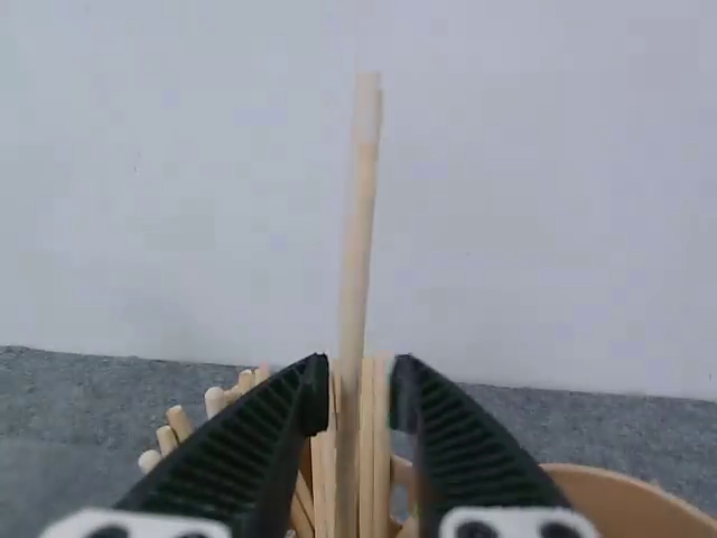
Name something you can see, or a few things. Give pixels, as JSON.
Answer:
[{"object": "raised chopstick", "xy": [359, 201]}]

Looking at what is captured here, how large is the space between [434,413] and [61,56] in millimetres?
382

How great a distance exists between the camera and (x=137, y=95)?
0.362 m

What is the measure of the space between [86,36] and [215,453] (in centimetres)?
35.9

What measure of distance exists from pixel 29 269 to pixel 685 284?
546mm

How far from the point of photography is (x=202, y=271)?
1.395ft

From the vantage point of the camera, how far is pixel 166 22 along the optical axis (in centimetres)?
33.8

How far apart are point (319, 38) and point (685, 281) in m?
0.340

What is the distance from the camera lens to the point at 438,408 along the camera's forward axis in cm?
10.1

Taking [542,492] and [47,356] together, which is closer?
[542,492]

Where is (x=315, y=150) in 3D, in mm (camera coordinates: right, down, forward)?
(-40, -88, 374)

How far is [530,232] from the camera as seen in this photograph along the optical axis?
39.6cm

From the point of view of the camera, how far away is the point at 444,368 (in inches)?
18.08

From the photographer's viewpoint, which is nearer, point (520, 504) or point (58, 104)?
point (520, 504)

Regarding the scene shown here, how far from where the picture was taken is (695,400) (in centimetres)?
46.1

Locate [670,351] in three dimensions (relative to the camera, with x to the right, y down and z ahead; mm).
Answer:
(262, 71, 442)

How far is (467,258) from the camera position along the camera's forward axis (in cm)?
40.9

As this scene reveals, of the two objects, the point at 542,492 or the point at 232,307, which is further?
the point at 232,307
